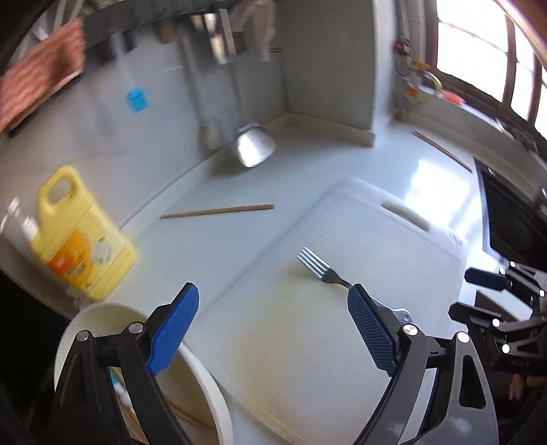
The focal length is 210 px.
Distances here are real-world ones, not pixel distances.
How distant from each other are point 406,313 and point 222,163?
1.526 feet

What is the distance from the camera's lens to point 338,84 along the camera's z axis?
410 mm

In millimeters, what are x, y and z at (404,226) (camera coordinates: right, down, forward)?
(211, -5, 291)

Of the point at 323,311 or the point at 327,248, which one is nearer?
the point at 323,311

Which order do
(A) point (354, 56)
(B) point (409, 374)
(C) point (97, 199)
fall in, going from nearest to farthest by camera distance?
(B) point (409, 374) < (C) point (97, 199) < (A) point (354, 56)

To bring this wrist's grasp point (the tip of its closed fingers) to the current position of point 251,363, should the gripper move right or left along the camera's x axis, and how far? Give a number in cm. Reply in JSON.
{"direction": "left", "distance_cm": 2.5}

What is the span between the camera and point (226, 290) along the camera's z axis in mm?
272

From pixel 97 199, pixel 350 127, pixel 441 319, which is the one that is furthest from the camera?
pixel 350 127

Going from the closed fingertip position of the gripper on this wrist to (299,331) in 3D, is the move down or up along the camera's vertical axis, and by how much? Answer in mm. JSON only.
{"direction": "down", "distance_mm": 82}

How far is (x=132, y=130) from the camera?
0.28 metres

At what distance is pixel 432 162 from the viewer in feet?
1.35

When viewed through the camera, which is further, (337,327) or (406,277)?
(406,277)

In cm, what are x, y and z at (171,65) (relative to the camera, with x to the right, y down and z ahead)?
(-19.0, -30.1, 26.4)

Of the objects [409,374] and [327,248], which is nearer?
[409,374]

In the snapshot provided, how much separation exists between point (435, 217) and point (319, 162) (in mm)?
270

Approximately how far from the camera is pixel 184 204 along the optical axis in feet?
1.32

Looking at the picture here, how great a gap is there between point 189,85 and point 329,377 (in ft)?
1.69

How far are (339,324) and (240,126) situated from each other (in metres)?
0.40

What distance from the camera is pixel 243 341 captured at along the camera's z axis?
8.62 inches

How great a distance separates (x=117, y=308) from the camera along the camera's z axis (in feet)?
0.63

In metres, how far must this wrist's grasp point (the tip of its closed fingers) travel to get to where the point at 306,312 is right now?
0.13

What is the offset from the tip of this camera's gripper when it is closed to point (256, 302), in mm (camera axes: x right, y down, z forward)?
(-21, 56, 118)

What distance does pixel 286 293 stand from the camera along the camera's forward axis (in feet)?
0.83

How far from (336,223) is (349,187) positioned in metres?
0.09

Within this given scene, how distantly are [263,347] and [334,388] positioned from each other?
95mm

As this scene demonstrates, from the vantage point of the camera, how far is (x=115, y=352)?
5.4cm

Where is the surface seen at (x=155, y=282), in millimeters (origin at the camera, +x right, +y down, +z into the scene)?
(-192, 86, 293)
